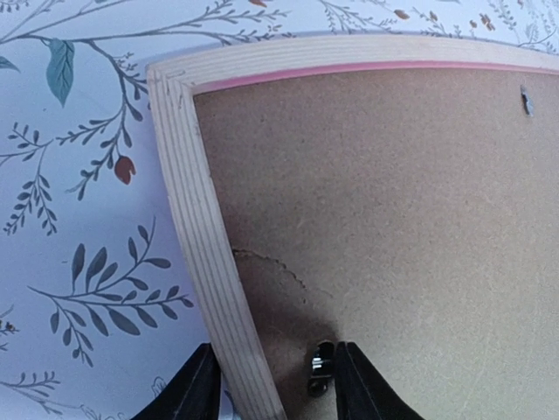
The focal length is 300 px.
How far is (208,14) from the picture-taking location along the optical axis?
0.113 metres

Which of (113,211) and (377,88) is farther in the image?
(377,88)

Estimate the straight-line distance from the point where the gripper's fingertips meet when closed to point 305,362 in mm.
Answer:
15

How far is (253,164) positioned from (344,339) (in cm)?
7.4

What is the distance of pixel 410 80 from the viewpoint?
0.125m

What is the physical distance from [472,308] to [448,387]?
41 millimetres

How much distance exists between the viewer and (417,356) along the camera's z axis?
0.108 metres

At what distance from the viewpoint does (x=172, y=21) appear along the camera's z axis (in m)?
0.110

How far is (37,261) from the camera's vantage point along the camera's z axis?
0.089 metres

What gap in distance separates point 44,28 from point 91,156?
0.081 metres

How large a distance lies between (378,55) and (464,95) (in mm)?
57

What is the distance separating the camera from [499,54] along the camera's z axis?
0.458 ft

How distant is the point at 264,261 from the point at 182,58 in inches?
3.25

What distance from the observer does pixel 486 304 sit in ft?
0.386

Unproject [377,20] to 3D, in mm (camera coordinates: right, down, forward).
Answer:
(53, -97, 130)

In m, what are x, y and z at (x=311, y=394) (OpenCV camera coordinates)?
(0.013, 0.073, 0.100)

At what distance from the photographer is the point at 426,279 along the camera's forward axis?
11.3 centimetres

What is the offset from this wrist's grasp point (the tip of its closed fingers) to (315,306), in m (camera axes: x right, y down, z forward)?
(0.014, -0.015, 0.011)

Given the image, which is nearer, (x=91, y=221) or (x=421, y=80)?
(x=91, y=221)

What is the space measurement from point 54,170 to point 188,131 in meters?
0.058

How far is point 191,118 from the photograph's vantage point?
3.85 inches

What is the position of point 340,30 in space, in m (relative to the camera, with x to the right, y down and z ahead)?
(0.030, -0.085, 0.124)

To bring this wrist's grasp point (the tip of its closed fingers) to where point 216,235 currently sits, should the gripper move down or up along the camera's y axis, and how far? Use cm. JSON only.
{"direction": "up", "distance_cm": 4.2}

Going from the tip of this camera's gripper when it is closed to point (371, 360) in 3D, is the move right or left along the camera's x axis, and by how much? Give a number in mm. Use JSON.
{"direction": "right", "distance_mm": 38}
